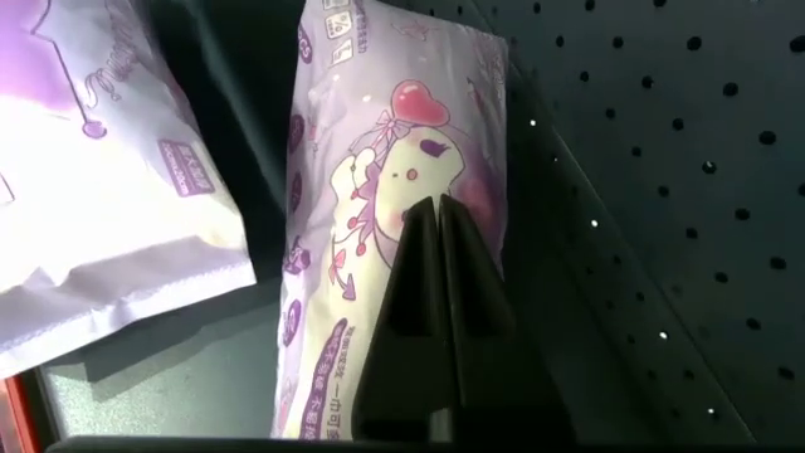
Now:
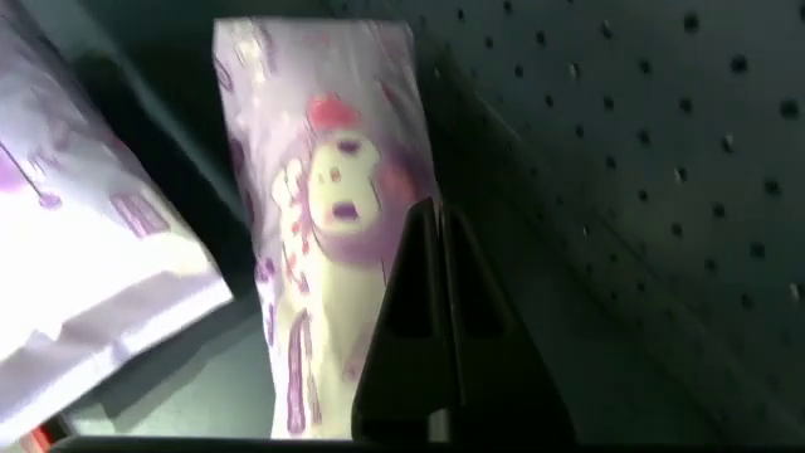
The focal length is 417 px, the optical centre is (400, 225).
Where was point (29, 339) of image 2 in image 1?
[30, 277]
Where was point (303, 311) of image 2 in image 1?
[343, 321]
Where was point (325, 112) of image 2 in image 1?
[411, 105]
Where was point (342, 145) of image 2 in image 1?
[425, 144]
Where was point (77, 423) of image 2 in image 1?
[54, 379]
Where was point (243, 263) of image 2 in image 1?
[269, 248]
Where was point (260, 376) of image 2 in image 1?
[261, 375]
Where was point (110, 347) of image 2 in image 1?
[112, 307]
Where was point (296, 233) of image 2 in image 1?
[352, 229]
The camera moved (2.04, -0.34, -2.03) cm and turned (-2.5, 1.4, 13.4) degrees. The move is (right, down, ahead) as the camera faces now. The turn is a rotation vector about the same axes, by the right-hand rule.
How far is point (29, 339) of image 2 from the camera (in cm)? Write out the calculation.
Match in image 1: (30, 277)
Lens distortion: small
Without the rotation = (30, 277) rotated by (2.5, -1.4, -13.4) degrees = (35, 346)
Shift in y = 346 - 339 = 7 px, too small to triangulate
Estimated depth ~ 13.7 cm
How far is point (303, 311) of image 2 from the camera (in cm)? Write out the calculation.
Match in image 1: (343, 321)
Lens distortion: small
Without the rotation = (343, 321) rotated by (2.5, -1.4, -13.4) degrees = (355, 314)
Shift in x = 355 - 303 = 52 px
Pixels from centre = 355 - 400 = -45 px
Depth = (focal length * move right - pixels from centre * move ahead) / shift = (417 * 2.04 - (-45) * (-2.03)) / 52 = (850.68 - 91.35) / 52 = 759.33 / 52 = 14.6 cm
